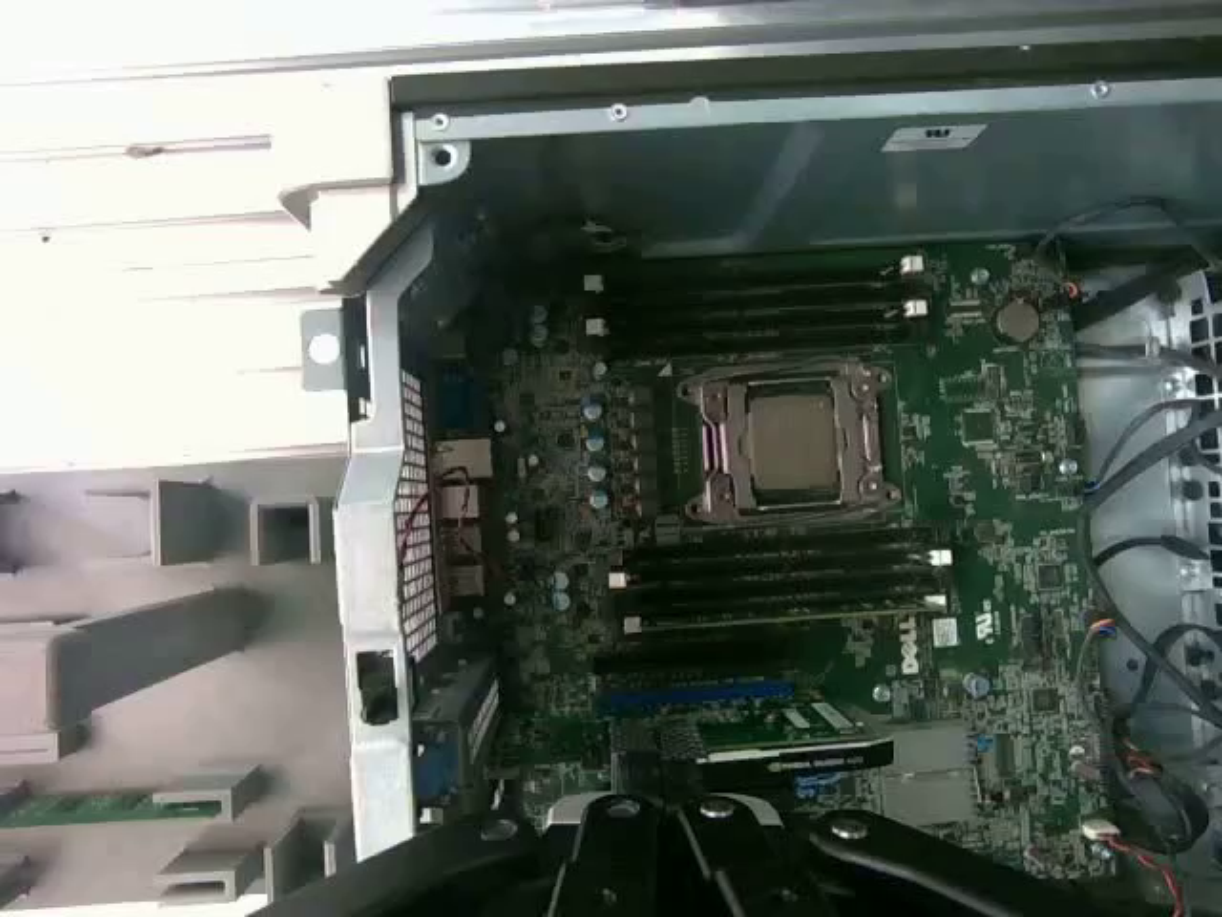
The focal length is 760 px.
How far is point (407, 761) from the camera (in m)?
0.202
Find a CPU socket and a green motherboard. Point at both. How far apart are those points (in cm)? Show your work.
CPU socket: at (791, 430), depth ≈ 35.3 cm
Green motherboard: at (808, 640), depth ≈ 35.7 cm
Offset in the image plane ≈ 9.9 cm
Depth offset = 35.7 − 35.3 = 0.4 cm
Total distance = √(offset in the image plane² + depth offset²) = √(9.9² + 0.4²) = 9.9 cm
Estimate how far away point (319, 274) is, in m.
0.213
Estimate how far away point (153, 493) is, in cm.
32.7
